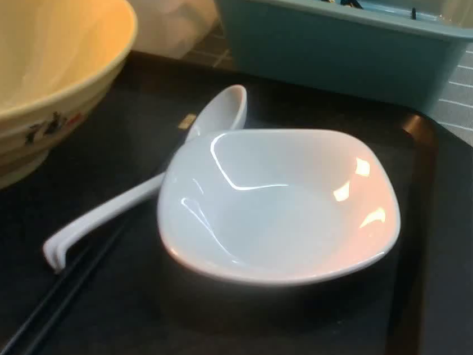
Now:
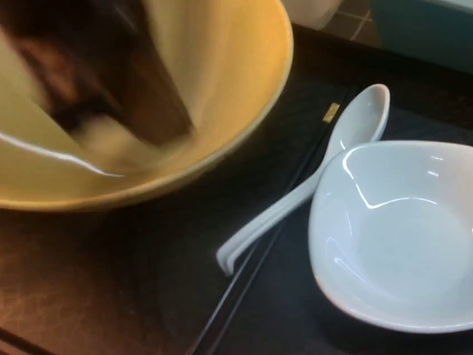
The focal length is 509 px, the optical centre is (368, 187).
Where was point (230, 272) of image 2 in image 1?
[60, 266]
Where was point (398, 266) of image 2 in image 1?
[265, 244]
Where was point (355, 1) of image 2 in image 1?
[212, 44]
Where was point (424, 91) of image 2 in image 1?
[285, 106]
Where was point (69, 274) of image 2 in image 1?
out of view
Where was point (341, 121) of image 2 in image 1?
[197, 121]
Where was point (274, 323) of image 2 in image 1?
[118, 315]
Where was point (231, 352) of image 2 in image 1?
[60, 350]
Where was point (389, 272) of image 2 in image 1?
[256, 250]
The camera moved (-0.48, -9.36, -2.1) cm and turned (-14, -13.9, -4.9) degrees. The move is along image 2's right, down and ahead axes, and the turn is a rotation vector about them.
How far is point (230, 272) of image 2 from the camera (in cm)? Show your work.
Same point in image 1: (60, 266)
Lens distortion: small
With the camera's turn undone = (60, 266) rotated by (14, 13.9, 4.9) degrees = (210, 120)
Shift in y = 120 − 272 = -152 px
Pixels from centre = 120 − 187 = -67 px
Depth = (focal length × move down − pixels from centre × move ahead) ÷ shift = (509 × (-9.36) − (-67) × (-2.1)) ÷ (-152) = (-4764.24 − 140.7) ÷ (-152) = -4904.94 ÷ (-152) = 32.3 cm
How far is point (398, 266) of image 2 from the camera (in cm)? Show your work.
Same point in image 1: (265, 244)
Lens distortion: small
With the camera's turn undone = (265, 244) rotated by (14, 13.9, 4.9) degrees = (391, 115)
Shift in y = 115 − 266 = -151 px
Pixels from centre = 115 − 187 = -72 px
Depth = (focal length × move down − pixels from centre × move ahead) ÷ shift = (509 × (-9.36) − (-72) × (-2.1)) ÷ (-151) = (-4764.24 − 151.2) ÷ (-151) = -4915.44 ÷ (-151) = 32.6 cm
